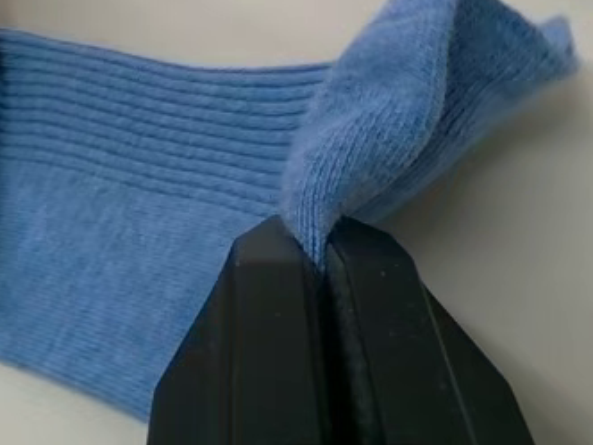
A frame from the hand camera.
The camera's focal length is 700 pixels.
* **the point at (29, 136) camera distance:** 0.159 m
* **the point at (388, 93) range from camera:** 0.094 m
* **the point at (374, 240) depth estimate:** 0.086 m
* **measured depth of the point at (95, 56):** 0.162 m
